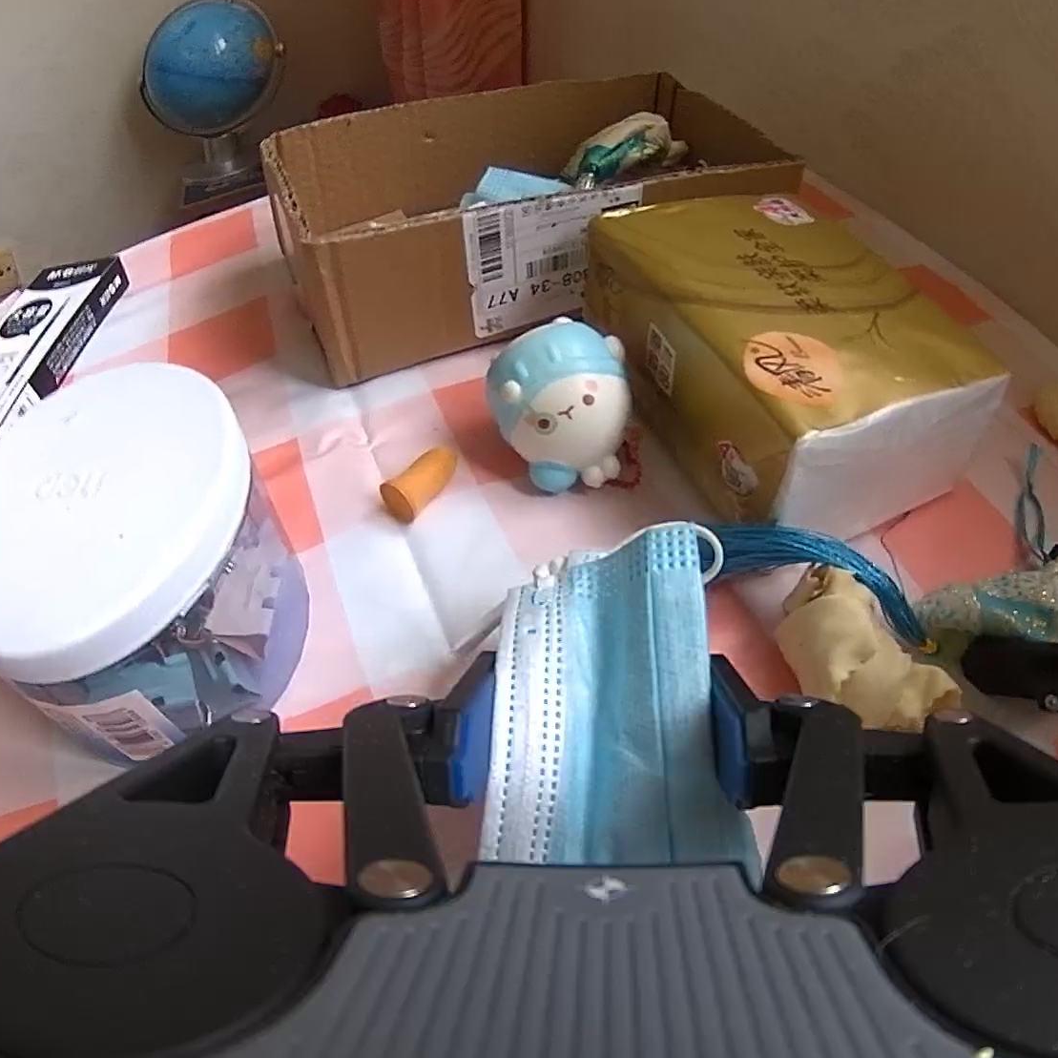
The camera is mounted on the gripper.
The real-world width of the blue-and-white plush toy is close to 44 mm.
The white lid sits 138 mm from the camera.
Judging by eye, the blue-and-white plush toy is 216 mm from the camera.
Looking at the folded blue face mask and the cardboard box, what sits nearer the lens is the folded blue face mask.
